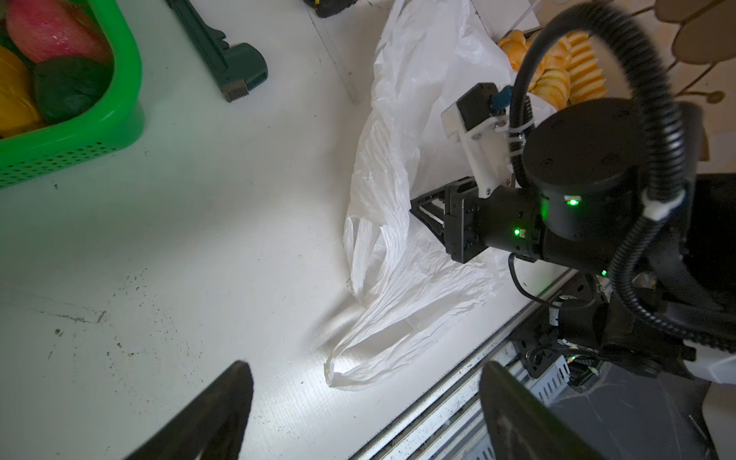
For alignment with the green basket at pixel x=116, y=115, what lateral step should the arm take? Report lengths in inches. It comes to 7.4 in left.
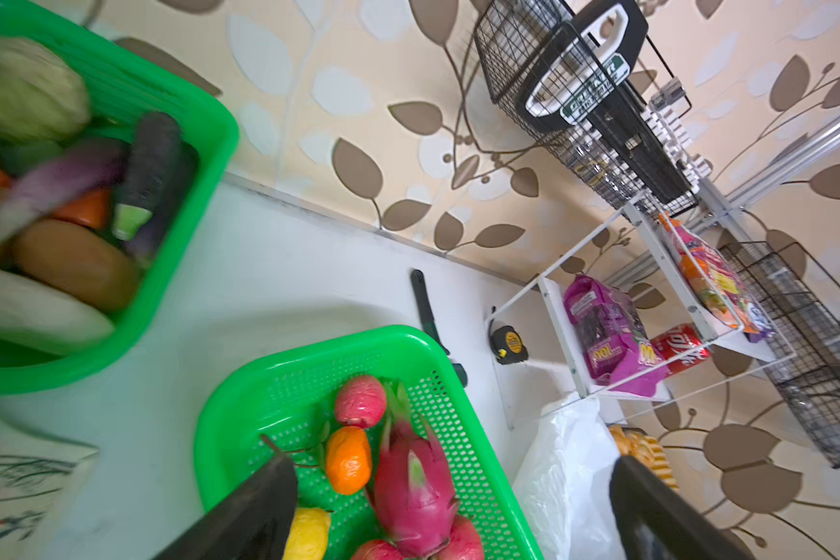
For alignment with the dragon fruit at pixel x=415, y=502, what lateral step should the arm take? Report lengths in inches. It comes to 1.4 in left.
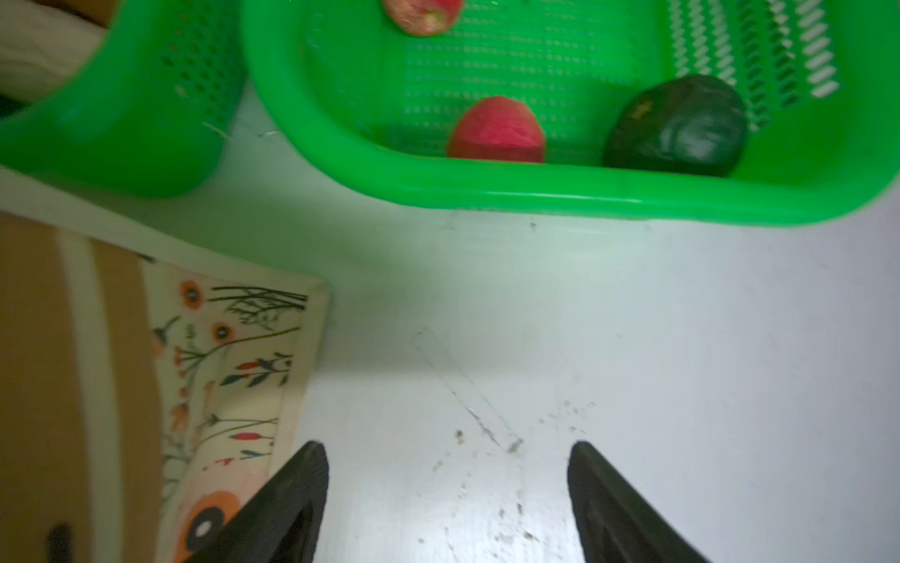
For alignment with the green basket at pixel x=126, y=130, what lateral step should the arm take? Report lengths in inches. It comes to 5.3 in left.
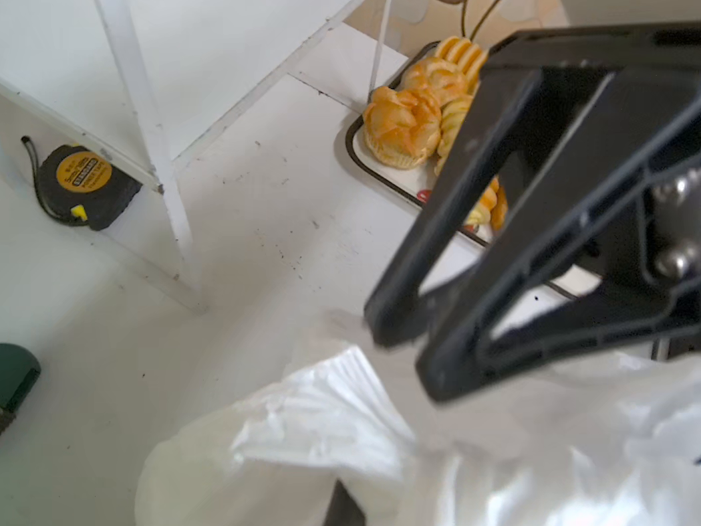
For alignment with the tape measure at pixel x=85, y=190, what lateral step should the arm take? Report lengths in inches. It comes to 9.3 in left.
